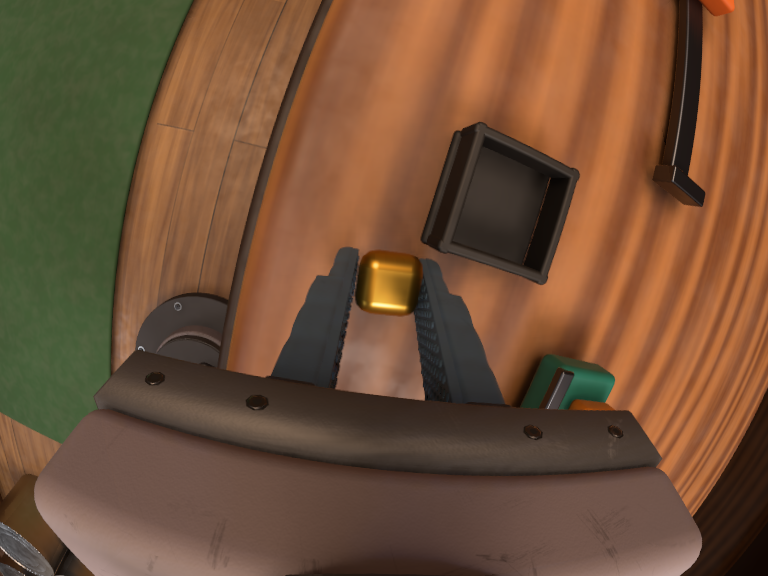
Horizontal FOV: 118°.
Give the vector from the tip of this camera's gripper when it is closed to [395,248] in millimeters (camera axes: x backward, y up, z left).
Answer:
(-9, 15, -6)

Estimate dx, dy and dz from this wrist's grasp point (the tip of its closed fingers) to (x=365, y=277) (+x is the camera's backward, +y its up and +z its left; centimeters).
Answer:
(4.5, -0.4, 0.9)

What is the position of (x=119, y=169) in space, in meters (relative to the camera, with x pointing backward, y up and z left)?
(-0.886, 0.354, 0.791)

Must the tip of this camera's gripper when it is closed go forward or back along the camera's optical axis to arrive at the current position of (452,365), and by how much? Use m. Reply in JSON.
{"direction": "back", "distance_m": 0.095}

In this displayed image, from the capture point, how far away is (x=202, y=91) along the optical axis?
90.2 cm

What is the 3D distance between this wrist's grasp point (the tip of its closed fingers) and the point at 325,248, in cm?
3.7

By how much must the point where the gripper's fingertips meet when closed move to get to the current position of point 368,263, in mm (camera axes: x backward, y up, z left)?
(46, 2, 8)

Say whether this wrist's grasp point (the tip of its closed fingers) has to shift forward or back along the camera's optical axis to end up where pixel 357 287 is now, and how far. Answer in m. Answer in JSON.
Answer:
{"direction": "back", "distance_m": 0.040}

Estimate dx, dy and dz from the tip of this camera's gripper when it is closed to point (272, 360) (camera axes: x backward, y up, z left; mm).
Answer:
(-14, -53, 70)

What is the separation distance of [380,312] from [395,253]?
2.7cm

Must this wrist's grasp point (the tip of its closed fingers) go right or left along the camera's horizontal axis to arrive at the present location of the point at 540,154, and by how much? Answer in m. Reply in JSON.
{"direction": "right", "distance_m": 0.082}

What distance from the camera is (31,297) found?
2.977ft

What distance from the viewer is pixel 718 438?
0.368m

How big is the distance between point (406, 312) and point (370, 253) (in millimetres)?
31

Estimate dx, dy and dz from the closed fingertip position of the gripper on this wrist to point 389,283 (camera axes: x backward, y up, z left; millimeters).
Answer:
(44, -6, -1)

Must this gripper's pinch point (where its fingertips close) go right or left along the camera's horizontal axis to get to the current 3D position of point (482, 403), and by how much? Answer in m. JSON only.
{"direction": "right", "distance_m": 0.025}

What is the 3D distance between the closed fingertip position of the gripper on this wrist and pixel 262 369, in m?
0.099

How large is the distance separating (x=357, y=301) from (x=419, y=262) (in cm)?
3.3

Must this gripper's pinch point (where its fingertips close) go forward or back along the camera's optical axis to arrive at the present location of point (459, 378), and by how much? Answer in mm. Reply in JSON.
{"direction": "back", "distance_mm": 102}

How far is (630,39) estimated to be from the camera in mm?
205
